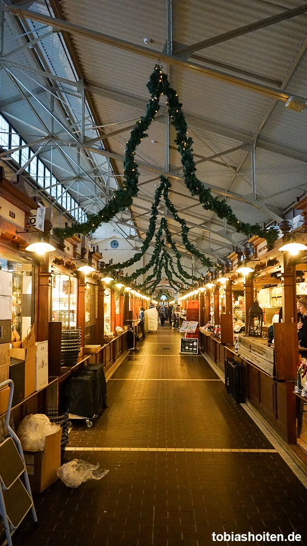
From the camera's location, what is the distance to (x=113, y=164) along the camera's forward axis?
11656mm

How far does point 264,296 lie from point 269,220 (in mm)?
2679

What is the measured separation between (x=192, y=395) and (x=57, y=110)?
27.5ft

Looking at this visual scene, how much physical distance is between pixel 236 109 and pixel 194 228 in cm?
1103

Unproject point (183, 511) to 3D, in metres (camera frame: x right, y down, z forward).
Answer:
(0.28, 2.17, 3.11)

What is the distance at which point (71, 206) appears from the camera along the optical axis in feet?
60.2

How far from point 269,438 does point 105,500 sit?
258cm

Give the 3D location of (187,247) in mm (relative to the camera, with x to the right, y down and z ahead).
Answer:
(1028, -775, 10289)

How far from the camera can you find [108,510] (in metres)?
3.14

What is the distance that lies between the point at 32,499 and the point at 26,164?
26.4ft

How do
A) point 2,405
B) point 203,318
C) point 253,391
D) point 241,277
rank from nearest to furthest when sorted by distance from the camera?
point 2,405 → point 253,391 → point 241,277 → point 203,318

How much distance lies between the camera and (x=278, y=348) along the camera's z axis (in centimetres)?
462

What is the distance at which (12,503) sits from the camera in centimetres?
269

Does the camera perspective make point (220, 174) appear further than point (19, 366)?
Yes

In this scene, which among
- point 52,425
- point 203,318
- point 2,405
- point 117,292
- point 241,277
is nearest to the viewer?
point 2,405

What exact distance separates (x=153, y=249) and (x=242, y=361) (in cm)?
2128

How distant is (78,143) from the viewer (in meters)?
7.09

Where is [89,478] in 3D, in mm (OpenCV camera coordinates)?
(-689, 2211, 3666)

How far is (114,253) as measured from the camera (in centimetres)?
2644

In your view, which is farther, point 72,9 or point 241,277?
point 241,277

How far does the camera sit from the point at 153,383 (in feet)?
27.3

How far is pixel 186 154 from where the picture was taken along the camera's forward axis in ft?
14.7

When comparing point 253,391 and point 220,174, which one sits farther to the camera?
point 220,174
